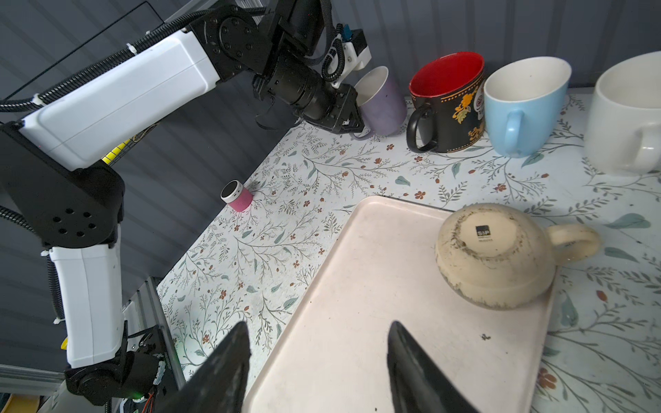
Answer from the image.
Identify whether the red mug at (x=447, y=104) is left or right of the gripper in the image.
Answer: I'd say right.
Please give the three-axis offset from the jaws to the lavender mug at (x=381, y=104).
Answer: 4.0 inches right, 2.0 inches up and 14.4 inches forward in the hand's frame.
Is the beige mug at (x=494, y=257) positioned less than 3 inches from the arm's fingertips? Yes or no?
Answer: No.
Am I, at my fingertips, closer than 20 inches to the tray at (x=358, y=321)? Yes or no?
Answer: Yes.
Project the fingertip-to-red mug at (x=447, y=104) vector onto the approach axis: how long is it?
Answer: Roughly 12.0 inches.
image from the wrist: is it up or down to get on the red mug at (x=447, y=104)
Answer: Shift up, then it points at the red mug at (x=447, y=104).
